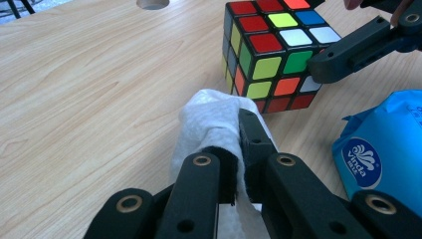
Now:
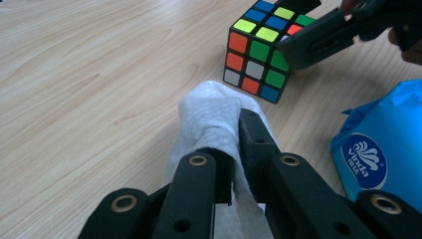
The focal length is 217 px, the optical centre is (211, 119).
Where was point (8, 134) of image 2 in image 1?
[40, 136]
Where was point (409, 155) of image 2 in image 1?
[400, 156]
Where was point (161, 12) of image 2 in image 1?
[174, 24]
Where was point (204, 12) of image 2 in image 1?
[214, 24]
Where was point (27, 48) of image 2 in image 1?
[53, 57]
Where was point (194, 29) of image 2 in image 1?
[205, 40]
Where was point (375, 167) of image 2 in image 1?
[372, 168]
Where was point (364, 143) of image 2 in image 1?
[362, 146]
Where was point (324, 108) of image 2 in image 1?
[327, 114]
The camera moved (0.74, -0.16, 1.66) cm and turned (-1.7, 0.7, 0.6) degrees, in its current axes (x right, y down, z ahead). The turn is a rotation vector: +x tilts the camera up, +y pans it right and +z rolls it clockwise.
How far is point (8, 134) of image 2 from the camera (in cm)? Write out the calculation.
In image 1: (40, 136)
Lens distortion: small
Corrected for the turn = (40, 136) rotated by (1.7, -0.7, -0.6) degrees = (36, 131)
Shift in x = 36 - 8 = 28 px
Pixels from centre = 36 - 211 = -175 px
Depth = (focal length * move right - pixels from centre * move ahead) / shift = (217 * 0.74 - (-175) * 1.66) / 28 = (160.58 - (-290.5)) / 28 = 451.08 / 28 = 16.1 cm
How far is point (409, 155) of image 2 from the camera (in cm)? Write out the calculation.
In image 1: (400, 156)
Lens distortion: small
Corrected for the turn = (400, 156) rotated by (1.7, -0.7, -0.6) degrees = (395, 147)
Shift in x = 395 - 409 = -14 px
Pixels from centre = 395 - 211 = 184 px
Depth = (focal length * move right - pixels from centre * move ahead) / shift = (217 * 0.74 - 184 * 1.66) / (-14) = (160.58 - 305.44) / (-14) = -144.86 / (-14) = 10.3 cm
